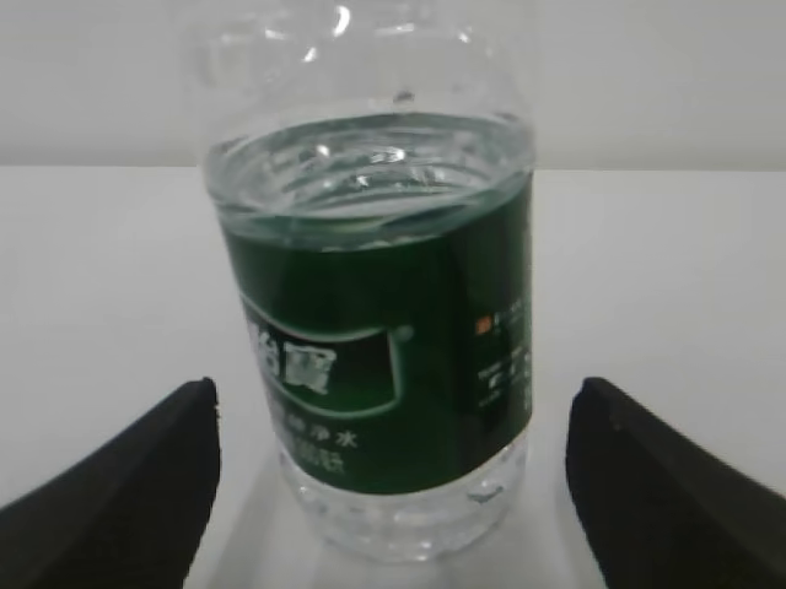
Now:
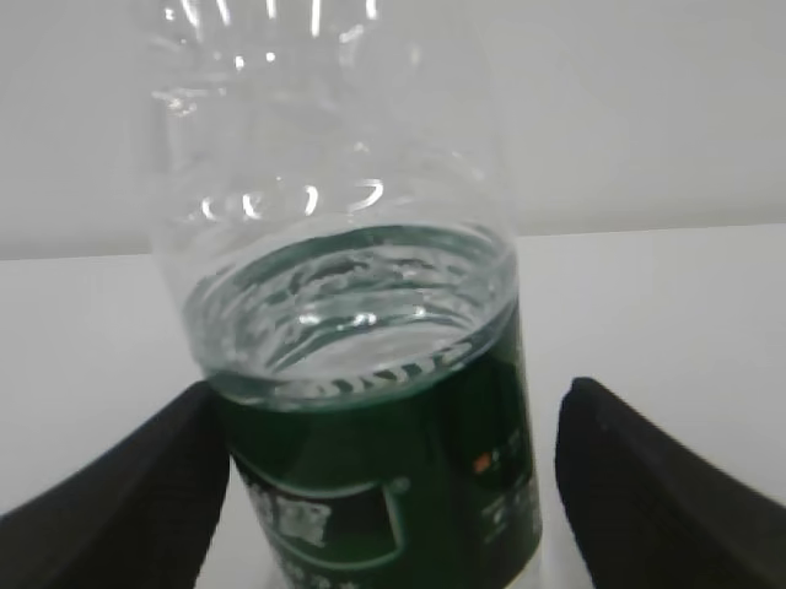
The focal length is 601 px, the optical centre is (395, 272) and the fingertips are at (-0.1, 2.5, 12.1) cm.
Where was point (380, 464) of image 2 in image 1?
[387, 310]
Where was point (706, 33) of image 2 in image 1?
out of view
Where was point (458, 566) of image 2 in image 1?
[451, 424]
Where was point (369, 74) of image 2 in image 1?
out of view
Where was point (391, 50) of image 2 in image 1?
out of view
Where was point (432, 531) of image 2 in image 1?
[430, 385]
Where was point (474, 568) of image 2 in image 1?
[465, 429]
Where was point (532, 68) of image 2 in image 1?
out of view
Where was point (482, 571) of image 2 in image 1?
[472, 433]
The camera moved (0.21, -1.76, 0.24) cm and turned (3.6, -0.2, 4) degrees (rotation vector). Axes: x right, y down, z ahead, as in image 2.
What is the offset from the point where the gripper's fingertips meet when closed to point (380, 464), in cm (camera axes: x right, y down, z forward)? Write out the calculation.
Match in image 1: (387, 310)
Lens distortion: small
Corrected for the turn = (387, 310) rotated by (-3.6, 0.2, -4) degrees = (393, 348)
Parallax in y = 348 - 464 = -116 px
Pixels from centre = 348 - 272 = 76 px
Depth = (focal length * move down - pixels from centre * move ahead) / parallax = (601 * (-1.76) - 76 * 0.24) / (-116) = (-1057.76 - 18.24) / (-116) = -1076 / (-116) = 9.3 cm
Right of the camera = (x - centre x) * depth / focal length = (380 - 395) * 9.3 / 601 = -0.2 cm
Down from the camera = (y - centre y) * depth / focal length = (464 - 272) * 9.3 / 601 = 3.0 cm
Offset = (right, down, depth) - fingertips = (-0.2, 3.0, 9.3) - (-0.1, 2.5, 12.1) = (-0.1, 0.5, -2.8) cm
Between the fingers? maybe
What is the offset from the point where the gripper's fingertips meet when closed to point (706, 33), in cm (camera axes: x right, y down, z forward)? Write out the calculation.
Match in image 1: out of view, so can't triangulate
Depth by eye: about 27.7 cm
Right of the camera: about 14.2 cm
Down from the camera: about -10.9 cm
Offset = (right, down, depth) - fingertips = (14.2, -10.9, 27.7) - (-0.1, 2.5, 12.1) = (14.3, -13.4, 15.6) cm
Between the fingers? no
